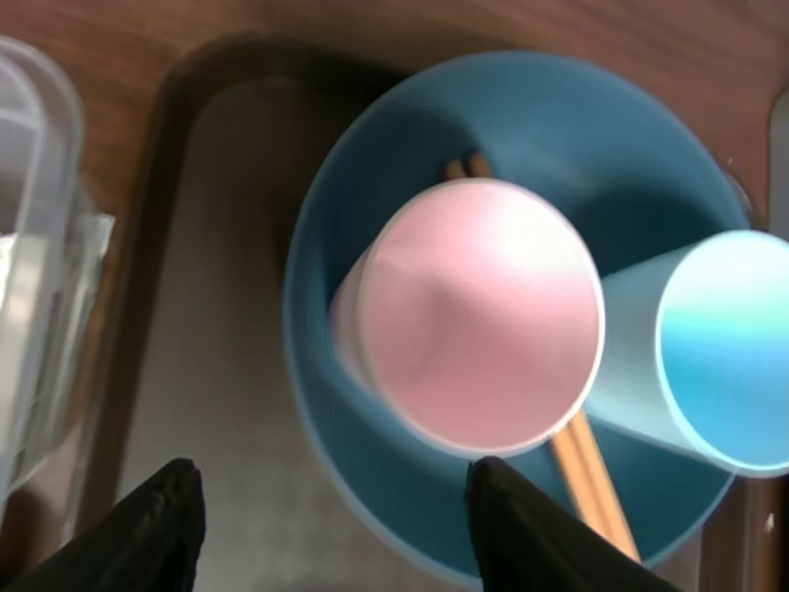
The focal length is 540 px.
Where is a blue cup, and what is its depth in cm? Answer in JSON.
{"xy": [745, 354], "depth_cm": 19.9}
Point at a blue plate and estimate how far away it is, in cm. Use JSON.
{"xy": [344, 247], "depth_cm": 21.4}
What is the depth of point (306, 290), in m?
0.19
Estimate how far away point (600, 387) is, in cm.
19.5
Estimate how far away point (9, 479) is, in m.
0.12
